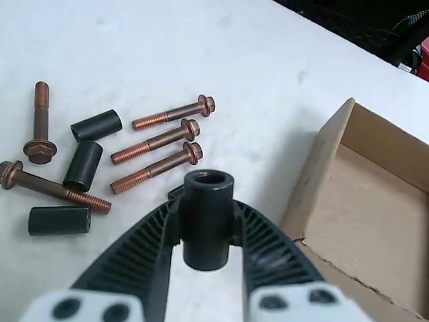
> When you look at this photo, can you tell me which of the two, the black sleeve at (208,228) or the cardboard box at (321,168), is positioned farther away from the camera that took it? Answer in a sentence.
That would be the cardboard box.
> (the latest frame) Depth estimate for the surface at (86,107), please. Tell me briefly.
26.6 cm or so.
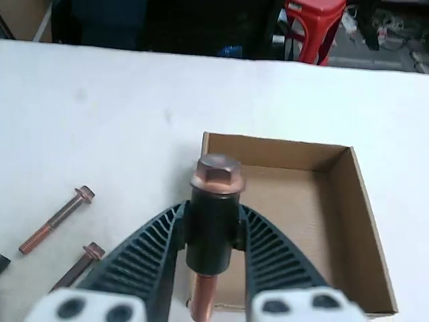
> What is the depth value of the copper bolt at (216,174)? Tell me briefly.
Around 11.7 cm.
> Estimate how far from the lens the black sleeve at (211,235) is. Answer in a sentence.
I'd estimate 12.3 cm.
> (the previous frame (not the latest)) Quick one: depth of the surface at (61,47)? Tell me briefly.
Estimated at 29.7 cm.
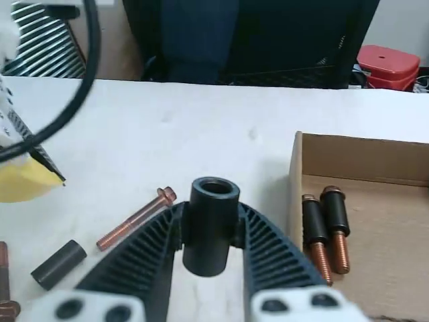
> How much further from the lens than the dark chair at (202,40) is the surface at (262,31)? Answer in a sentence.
The surface at (262,31) is 11.3 cm farther back.
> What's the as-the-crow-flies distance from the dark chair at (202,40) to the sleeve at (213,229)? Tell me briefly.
Around 46.4 cm, point to point.
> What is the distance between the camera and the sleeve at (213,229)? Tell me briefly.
Estimated at 12.5 cm.
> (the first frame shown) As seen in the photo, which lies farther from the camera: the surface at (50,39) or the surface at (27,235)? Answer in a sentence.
That would be the surface at (50,39).
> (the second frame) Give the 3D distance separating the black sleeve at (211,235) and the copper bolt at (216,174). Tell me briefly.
Just about 2.6 cm.
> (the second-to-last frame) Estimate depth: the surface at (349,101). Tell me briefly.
44.7 cm or so.
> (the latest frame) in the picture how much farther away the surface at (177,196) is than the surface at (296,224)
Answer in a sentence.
My estimate is 8.2 cm.
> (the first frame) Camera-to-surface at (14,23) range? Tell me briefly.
Roughly 30.1 cm from the viewpoint.
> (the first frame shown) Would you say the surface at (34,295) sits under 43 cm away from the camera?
yes
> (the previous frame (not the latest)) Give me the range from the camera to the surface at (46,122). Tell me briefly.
36.8 cm from the camera.
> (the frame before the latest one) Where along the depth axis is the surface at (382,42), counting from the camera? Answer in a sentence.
Its depth is about 206.7 cm.
